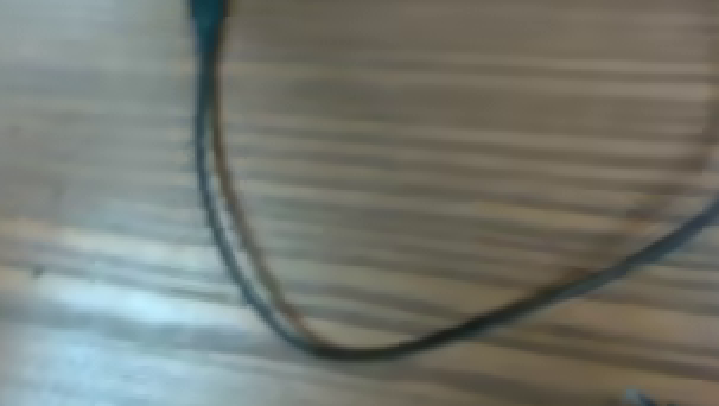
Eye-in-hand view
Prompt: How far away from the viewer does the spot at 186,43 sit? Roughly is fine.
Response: about 27 cm

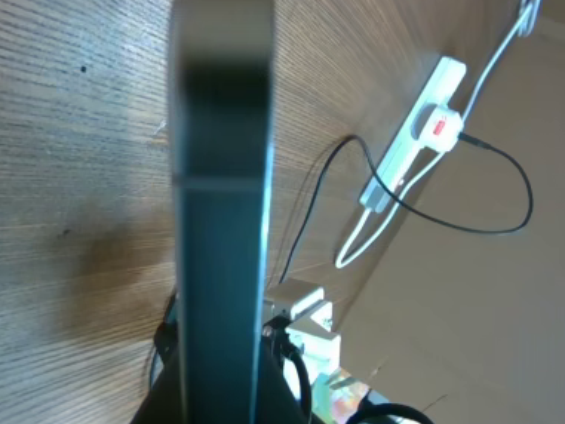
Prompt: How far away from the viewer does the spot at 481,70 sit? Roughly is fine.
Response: about 85 cm

